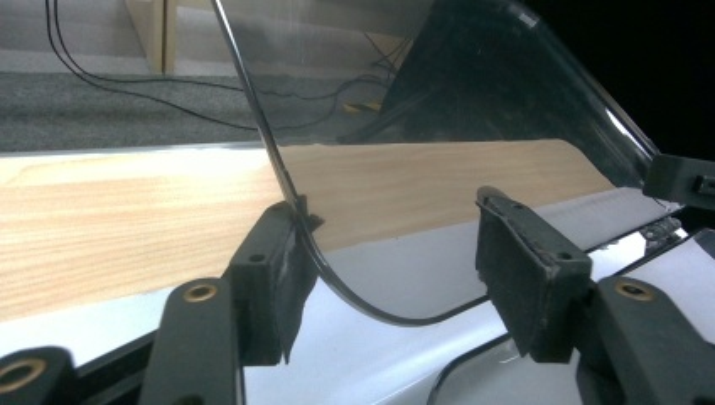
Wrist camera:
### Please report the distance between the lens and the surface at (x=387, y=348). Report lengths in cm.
Looks like 17.9 centimeters.

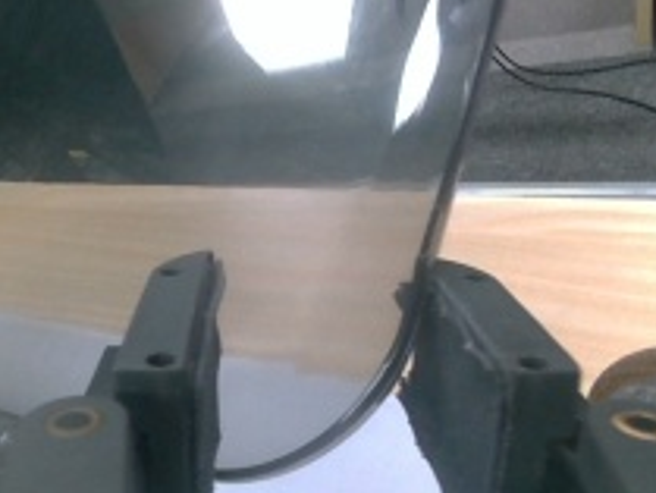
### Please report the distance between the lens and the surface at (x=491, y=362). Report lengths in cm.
Looks like 7.9 centimeters.

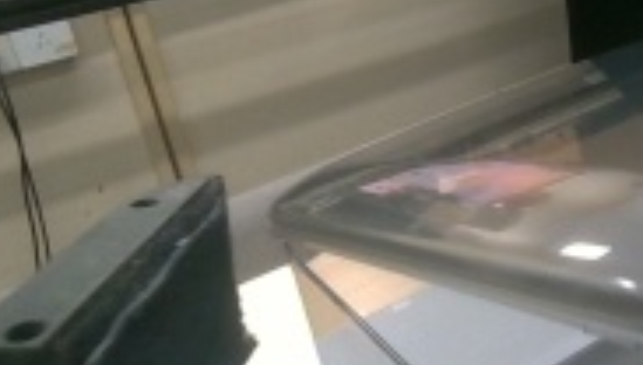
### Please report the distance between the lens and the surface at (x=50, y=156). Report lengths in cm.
Looks like 133.3 centimeters.

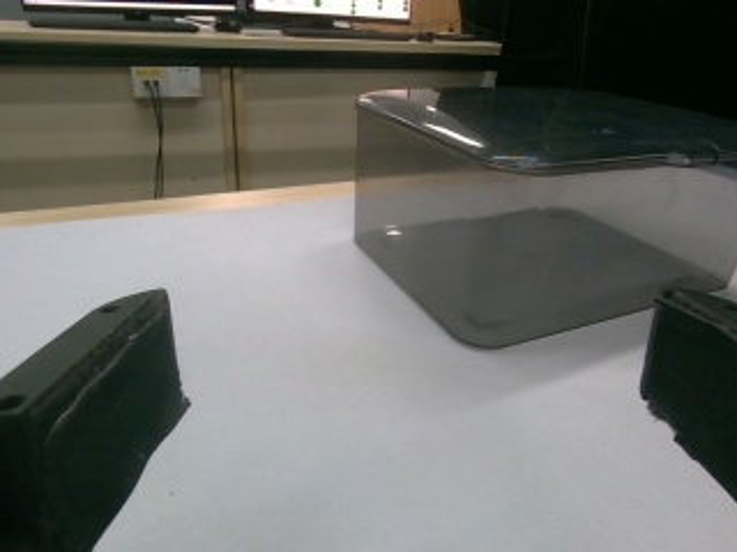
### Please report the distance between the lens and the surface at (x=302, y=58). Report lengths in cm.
Looks like 110.2 centimeters.

